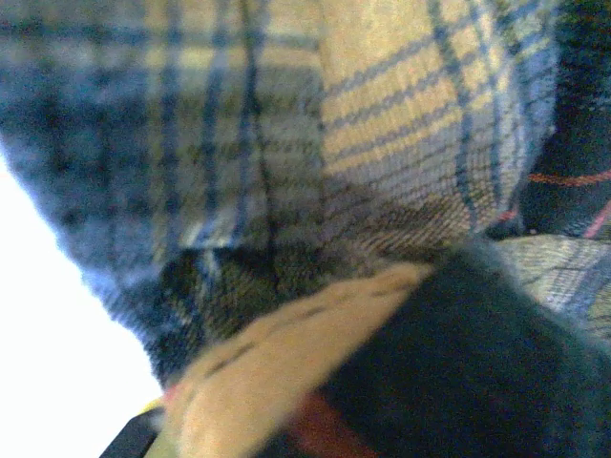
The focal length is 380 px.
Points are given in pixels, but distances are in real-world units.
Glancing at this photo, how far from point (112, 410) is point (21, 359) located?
32mm

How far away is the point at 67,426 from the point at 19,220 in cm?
6.9

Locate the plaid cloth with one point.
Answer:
[286,162]

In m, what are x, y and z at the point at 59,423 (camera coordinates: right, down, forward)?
(-0.073, 0.058, 0.114)

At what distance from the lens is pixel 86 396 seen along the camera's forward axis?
0.113 metres

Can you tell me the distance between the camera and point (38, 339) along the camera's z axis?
0.331ft

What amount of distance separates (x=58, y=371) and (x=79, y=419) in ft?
0.066

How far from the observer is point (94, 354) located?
0.355 feet

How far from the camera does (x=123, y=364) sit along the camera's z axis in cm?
11.3

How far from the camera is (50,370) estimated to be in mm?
106

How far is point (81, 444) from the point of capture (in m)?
0.119

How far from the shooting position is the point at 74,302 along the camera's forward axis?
0.100m

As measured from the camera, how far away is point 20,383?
0.104m

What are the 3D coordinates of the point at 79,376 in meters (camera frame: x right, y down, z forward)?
(-0.065, 0.042, 0.109)
